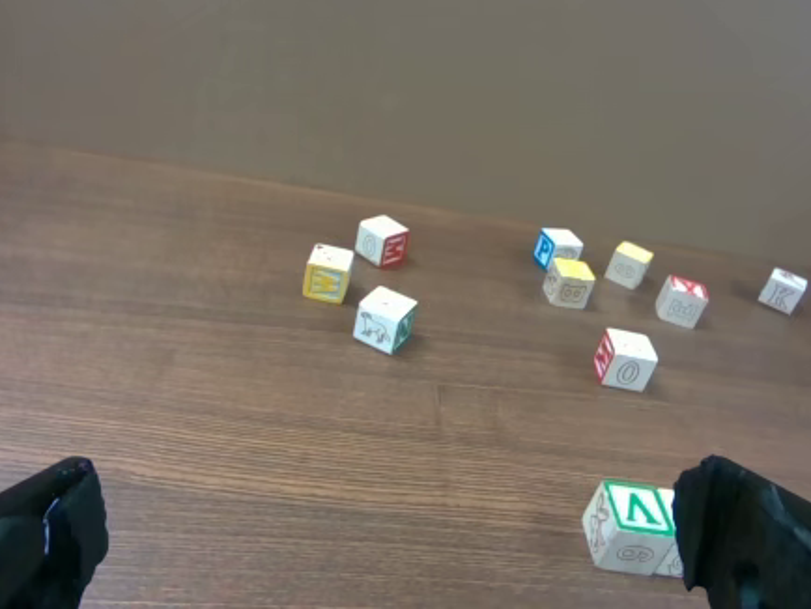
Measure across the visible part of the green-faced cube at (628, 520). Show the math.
Physical size ≈ 4.2 cm
Edges: (628, 482), (628, 572)
Size in the image = 572 - 482 = 90 px
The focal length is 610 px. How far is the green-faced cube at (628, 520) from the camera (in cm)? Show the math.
Distance = focal length * physical size / size in the image = 610 * 4.2 / 90 = 28.5 cm
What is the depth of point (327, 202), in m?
0.59
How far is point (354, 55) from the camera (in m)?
0.56
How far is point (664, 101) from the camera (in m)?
0.59
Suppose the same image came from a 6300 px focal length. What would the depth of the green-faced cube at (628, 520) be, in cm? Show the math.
Distance = focal length * physical size / size in the image = 6300 * 4.2 / 90 = 294.0 cm
